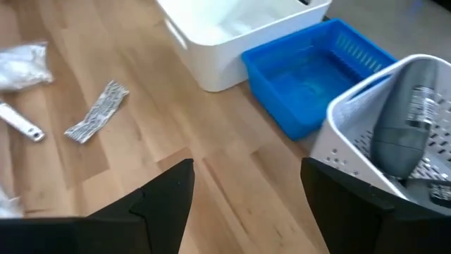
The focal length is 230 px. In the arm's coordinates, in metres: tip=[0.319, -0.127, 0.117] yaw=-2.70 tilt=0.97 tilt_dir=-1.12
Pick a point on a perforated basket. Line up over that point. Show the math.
Perforated basket: at (342, 144)
Where the gripper would land: (243, 224)
Error right in the image ≈ 0.072 m
Error up in the image ≈ 0.039 m
Image right, in the arm's axes = (cos(yaw), sin(yaw)) = (cos(-2.70), sin(-2.70)) = (-0.904, -0.427)
Image up, in the arm's axes = (-sin(yaw), cos(yaw)) = (0.427, -0.904)
Move = error right * image right + error up * image up = 0.072 * (-0.904, -0.427) + 0.039 * (0.427, -0.904) = (-0.048, -0.066) m
Goal = tip + move = (0.319, -0.127) + (-0.048, -0.066) = (0.271, -0.193) m
Distance to move = sqrt((-0.048)^2 + (-0.066)^2) = 0.082 m
Lined up already (within 0.02 m)? 0.082 >= 0.02, so no
